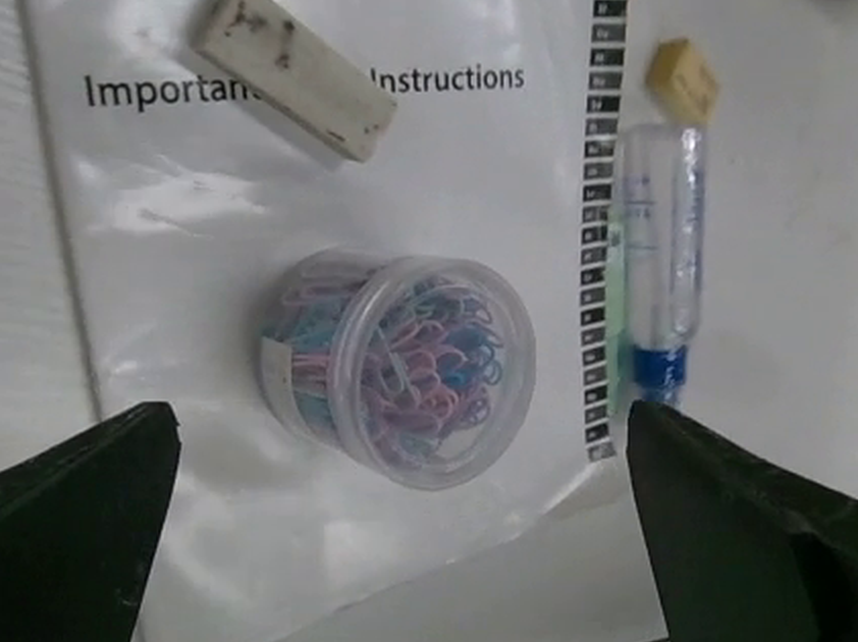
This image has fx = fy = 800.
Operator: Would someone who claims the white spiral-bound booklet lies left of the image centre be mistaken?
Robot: no
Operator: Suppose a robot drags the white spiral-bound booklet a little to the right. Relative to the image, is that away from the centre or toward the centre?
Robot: toward the centre
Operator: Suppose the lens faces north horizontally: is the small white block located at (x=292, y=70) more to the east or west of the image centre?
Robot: west
